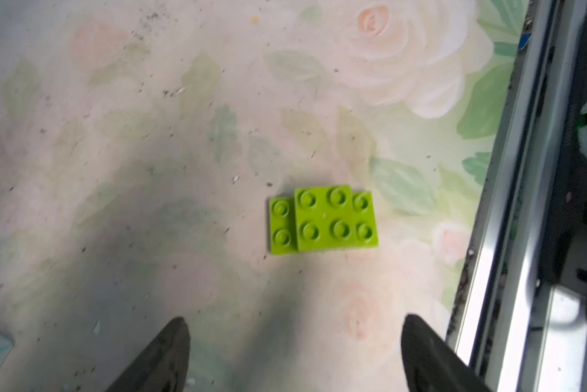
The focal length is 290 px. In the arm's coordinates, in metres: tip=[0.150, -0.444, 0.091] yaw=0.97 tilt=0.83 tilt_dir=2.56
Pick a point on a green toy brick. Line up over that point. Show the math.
Green toy brick: at (323, 225)
Going straight down, the gripper lands at: (292, 306)
Error right in the picture ≈ 0.017 m
Error up in the picture ≈ 0.038 m
Picture right, in the arm's axes = (cos(yaw), sin(yaw)) = (cos(0.97), sin(0.97)) = (0.565, 0.825)
Picture up, in the arm's axes = (-sin(yaw), cos(yaw)) = (-0.825, 0.565)
Move = error right × picture right + error up × picture up = 0.017 × (0.565, 0.825) + 0.038 × (-0.825, 0.565) = (-0.022, 0.035) m
Target = tip + move = (0.150, -0.444) + (-0.022, 0.035) = (0.128, -0.409) m
Length of the move = √((-0.022)² + 0.035²) = 0.041 m
Lined up already (within 0.02 m)? 0.041 ≥ 0.02, so no
